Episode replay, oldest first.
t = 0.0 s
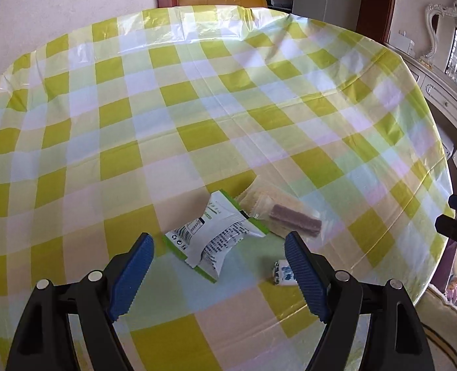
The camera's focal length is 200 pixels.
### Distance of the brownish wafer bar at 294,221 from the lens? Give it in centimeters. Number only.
15.6

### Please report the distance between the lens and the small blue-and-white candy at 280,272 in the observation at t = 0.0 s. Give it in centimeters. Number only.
14.5

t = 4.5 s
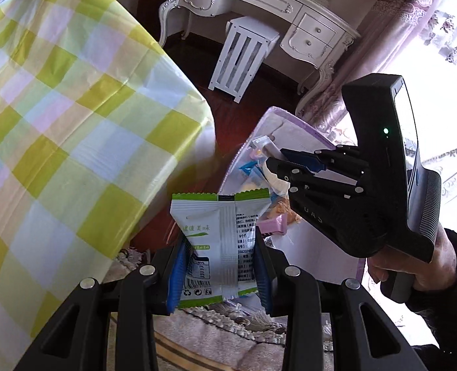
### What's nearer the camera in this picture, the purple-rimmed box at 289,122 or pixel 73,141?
pixel 73,141

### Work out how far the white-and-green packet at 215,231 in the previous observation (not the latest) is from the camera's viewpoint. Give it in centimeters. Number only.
14.8

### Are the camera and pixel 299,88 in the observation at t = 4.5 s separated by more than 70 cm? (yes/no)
Yes.

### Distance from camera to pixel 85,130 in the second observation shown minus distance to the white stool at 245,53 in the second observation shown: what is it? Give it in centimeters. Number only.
-76.8

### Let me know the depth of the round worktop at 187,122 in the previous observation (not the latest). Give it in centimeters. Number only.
27.7

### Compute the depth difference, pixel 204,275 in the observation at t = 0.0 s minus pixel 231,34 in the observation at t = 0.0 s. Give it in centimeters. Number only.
-22.6

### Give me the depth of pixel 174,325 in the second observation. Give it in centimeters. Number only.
11.4

